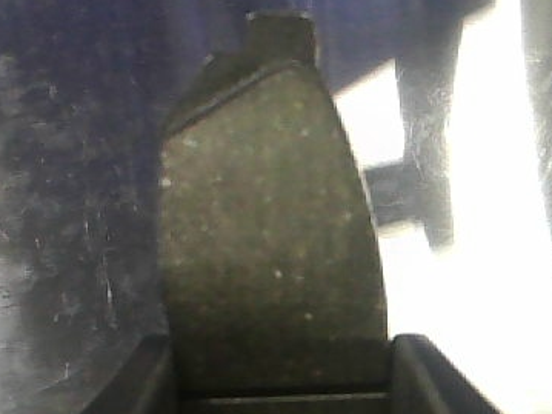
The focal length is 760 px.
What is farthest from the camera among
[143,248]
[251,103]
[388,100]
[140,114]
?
[388,100]

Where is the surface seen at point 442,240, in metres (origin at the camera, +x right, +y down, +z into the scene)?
(0.072, 0.015, 0.330)

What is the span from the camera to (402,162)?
34.8cm

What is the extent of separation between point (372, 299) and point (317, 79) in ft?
0.108

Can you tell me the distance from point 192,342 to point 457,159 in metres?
0.263

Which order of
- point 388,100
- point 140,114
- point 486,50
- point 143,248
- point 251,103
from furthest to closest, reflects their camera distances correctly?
point 486,50, point 388,100, point 140,114, point 143,248, point 251,103

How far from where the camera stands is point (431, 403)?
3.71 inches

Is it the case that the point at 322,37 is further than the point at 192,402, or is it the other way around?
the point at 322,37

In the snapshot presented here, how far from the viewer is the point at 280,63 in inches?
4.27

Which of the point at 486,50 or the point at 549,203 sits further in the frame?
the point at 486,50

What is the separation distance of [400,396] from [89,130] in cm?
25.6

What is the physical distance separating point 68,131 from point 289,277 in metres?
0.246

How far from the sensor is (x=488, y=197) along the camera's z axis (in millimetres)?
343

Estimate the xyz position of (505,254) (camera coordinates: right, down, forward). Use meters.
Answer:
(0.099, 0.021, 0.330)

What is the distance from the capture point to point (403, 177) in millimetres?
343

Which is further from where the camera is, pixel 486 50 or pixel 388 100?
pixel 486 50

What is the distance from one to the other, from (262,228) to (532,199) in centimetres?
26.6

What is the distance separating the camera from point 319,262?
0.110 m

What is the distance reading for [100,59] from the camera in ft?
1.167

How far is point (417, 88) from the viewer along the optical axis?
14.59 inches

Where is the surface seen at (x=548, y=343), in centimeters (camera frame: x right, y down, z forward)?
(11.1, 5.6, 31.2)

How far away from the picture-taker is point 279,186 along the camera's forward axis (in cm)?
10.8
